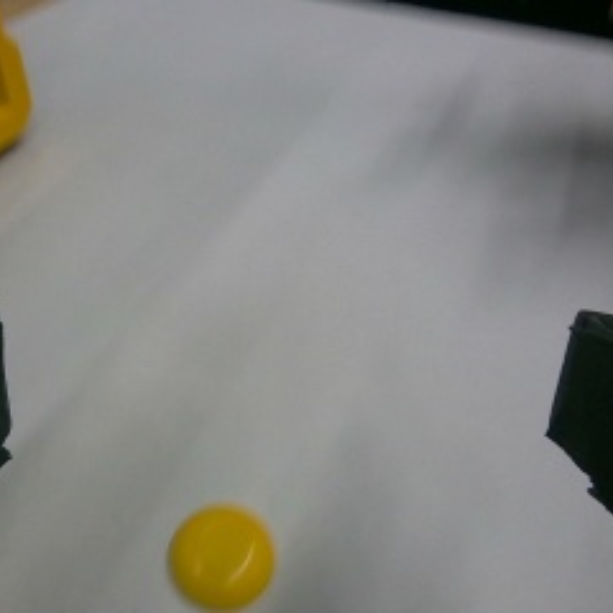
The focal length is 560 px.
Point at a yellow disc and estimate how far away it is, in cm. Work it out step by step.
Location: (220, 555)
Endpoints: (169, 558), (277, 558)
Apparent span = 277 − 169 = 108 px
True span ≈ 3.0 cm
Distance from the camera = focal length × true span ÷ apparent span = 560 × 3.0 ÷ 108 = 15.6 cm
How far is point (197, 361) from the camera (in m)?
0.20
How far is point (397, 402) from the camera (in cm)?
19.2
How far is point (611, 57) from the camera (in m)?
0.39
